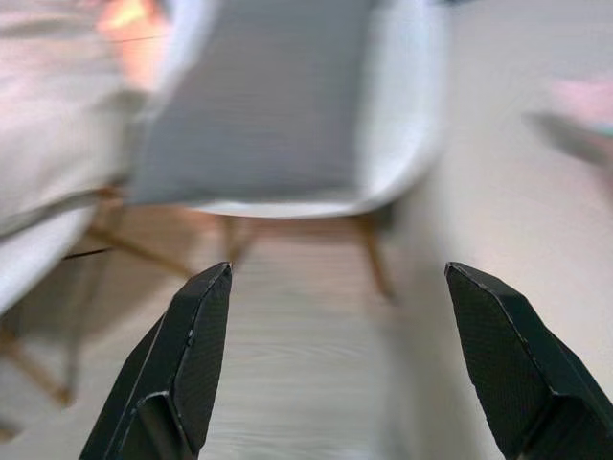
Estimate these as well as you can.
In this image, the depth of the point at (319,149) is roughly 36.2 cm.
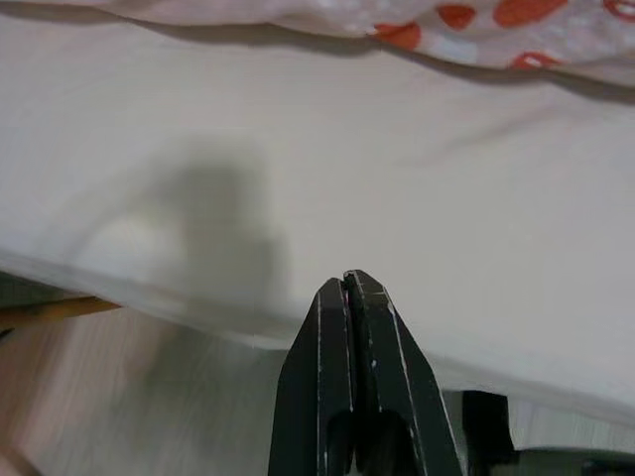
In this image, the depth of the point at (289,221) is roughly 25.8 cm.
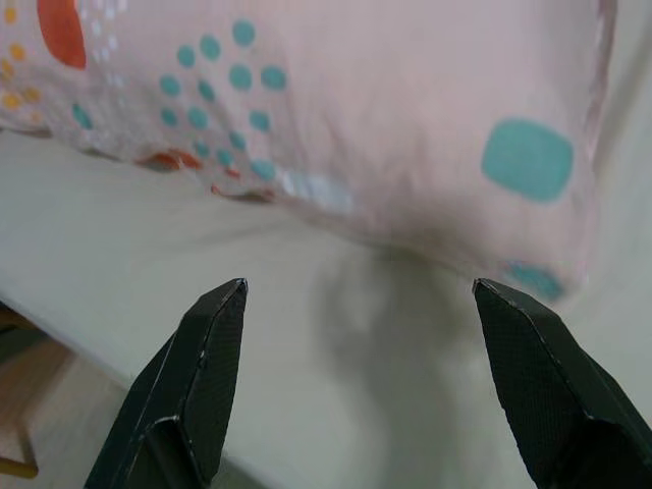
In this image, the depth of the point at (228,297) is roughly 9.8 cm.
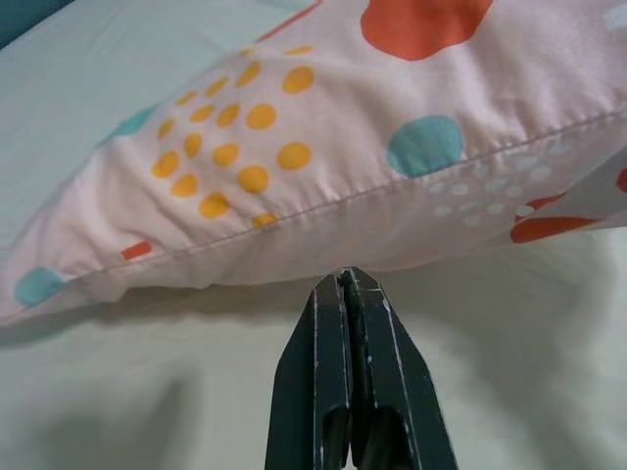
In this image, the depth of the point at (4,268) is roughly 25.6 cm.
